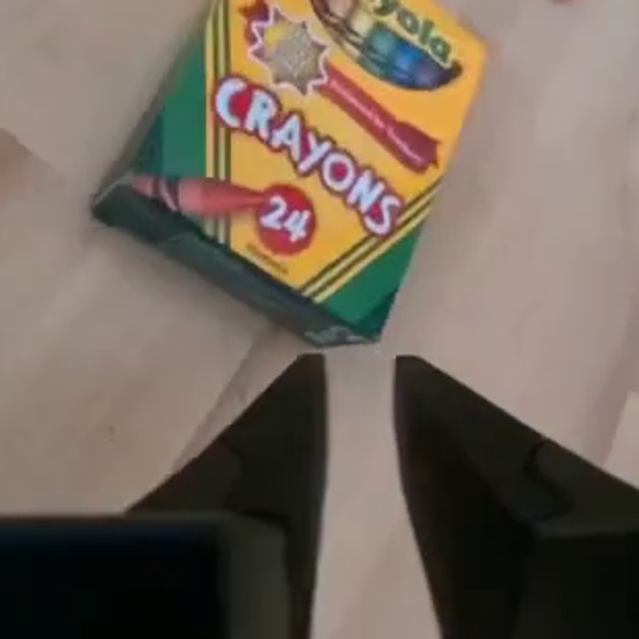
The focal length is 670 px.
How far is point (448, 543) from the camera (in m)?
0.078
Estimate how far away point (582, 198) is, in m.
0.252
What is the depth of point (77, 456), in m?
0.149
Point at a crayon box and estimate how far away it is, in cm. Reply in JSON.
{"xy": [271, 182], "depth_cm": 15.1}
